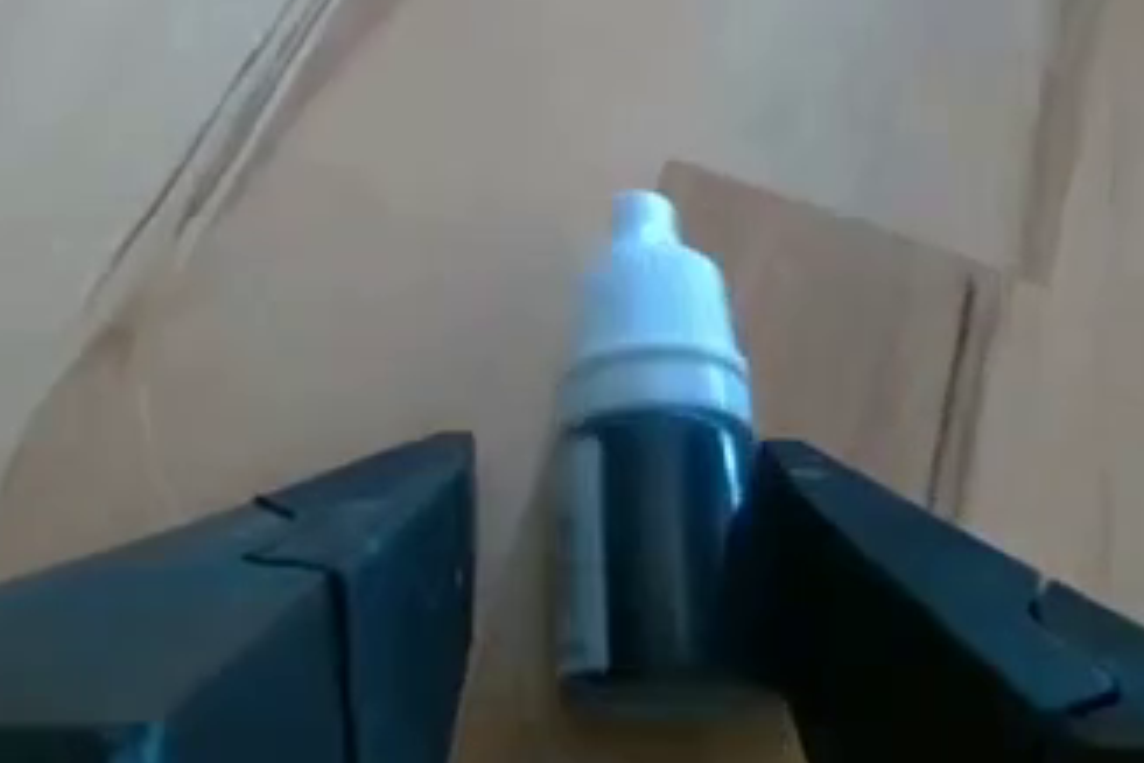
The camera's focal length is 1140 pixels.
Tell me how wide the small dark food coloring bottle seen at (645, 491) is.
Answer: 1.8 cm or so.
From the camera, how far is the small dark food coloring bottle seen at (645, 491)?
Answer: 9.9 cm, roughly.
